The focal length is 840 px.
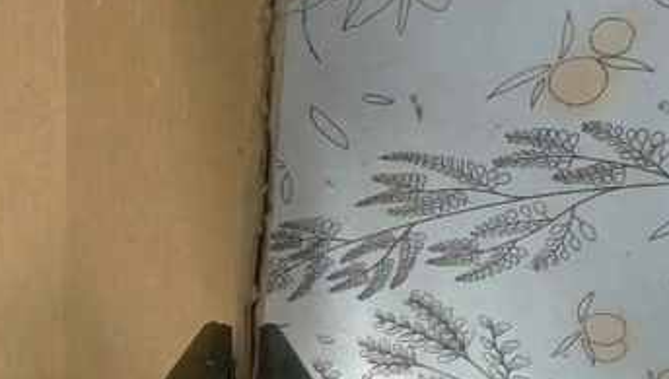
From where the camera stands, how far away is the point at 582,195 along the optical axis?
194 mm

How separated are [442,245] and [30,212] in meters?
0.109

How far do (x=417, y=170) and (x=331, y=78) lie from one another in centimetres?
2.9

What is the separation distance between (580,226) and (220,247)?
0.082 metres

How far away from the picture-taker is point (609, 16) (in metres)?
0.179

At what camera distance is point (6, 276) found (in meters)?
0.232

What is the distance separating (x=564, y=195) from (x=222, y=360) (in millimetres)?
102

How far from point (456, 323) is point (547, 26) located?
0.246 feet

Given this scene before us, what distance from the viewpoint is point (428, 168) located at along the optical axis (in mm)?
200

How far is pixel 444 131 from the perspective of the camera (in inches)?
7.69

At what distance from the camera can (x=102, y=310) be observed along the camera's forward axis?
22.3 centimetres

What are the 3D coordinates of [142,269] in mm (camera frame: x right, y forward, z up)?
(-49, 210, -20)

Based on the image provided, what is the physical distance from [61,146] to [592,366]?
142 millimetres

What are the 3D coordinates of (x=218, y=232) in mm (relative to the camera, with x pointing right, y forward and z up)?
(-27, 194, -10)

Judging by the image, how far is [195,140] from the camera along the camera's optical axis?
0.615 feet

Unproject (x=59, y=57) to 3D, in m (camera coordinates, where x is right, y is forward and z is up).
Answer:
(-0.066, 0.198, 0.032)

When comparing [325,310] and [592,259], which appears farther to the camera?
[325,310]

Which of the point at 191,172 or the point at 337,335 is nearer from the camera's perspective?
the point at 191,172

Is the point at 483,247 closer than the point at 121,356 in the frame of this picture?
Yes

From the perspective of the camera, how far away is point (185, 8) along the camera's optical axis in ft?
0.582

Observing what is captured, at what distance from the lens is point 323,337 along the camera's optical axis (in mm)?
224
